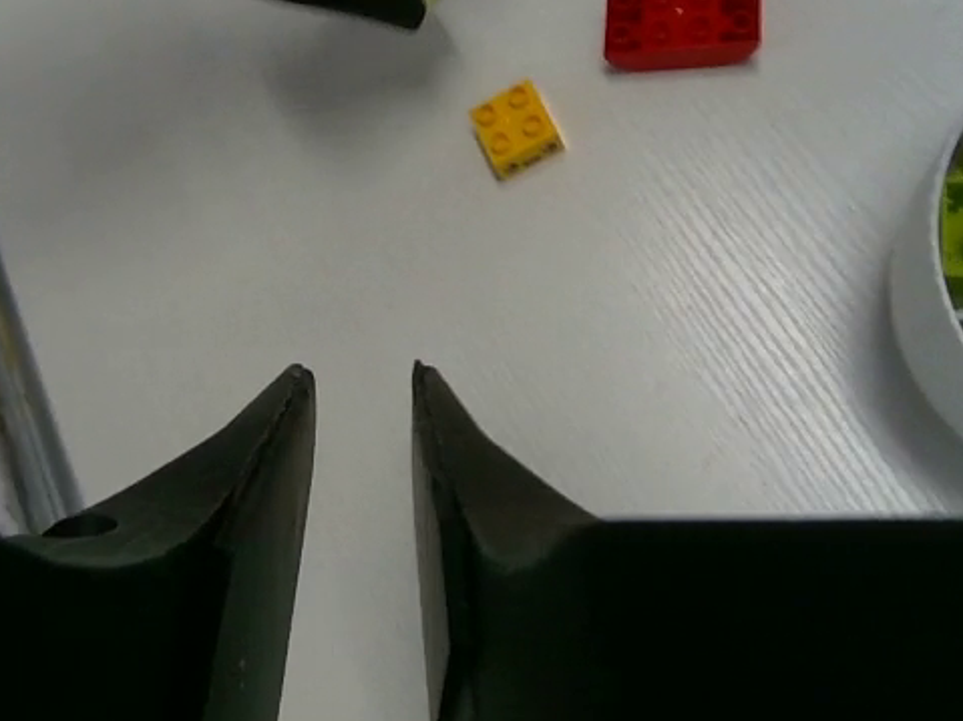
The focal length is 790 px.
which way should the gripper go, right or left, to give the small red lego @ [692, 23] more room?
Left.

To keep away from the yellow-orange lego @ [519, 135], should the gripper head left or head right?
Left.

On screen, must the yellow-orange lego @ [519, 135] move down or up to reach the small red lego @ [692, 23]?
Up.

